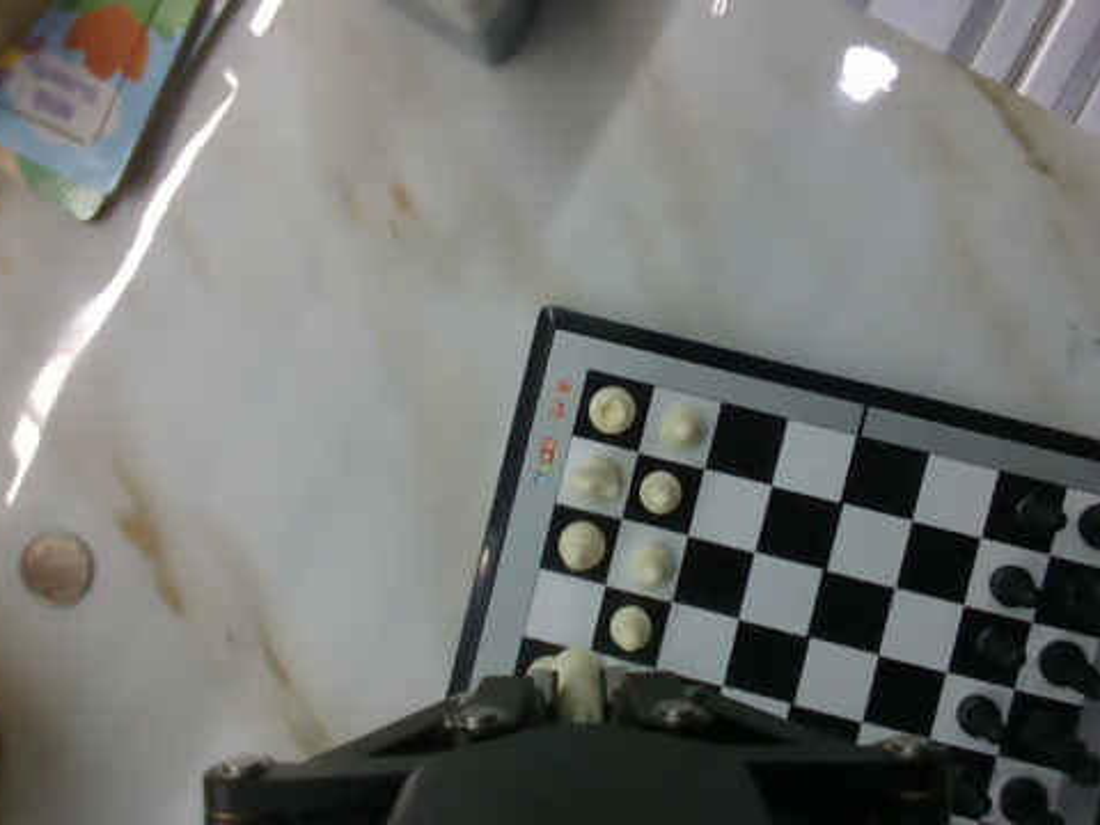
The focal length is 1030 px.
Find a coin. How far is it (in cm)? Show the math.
Pixel: (56, 564)
Edges: (57, 532), (57, 606)
Apparent span = 606 − 532 = 74 px
Real span ≈ 2.5 cm
Distance from the camera = focal length × real span / apparent span = 1030 × 2.5 / 74 = 34.8 cm
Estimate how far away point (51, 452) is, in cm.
35.7
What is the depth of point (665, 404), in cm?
33.7
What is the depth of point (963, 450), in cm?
33.5
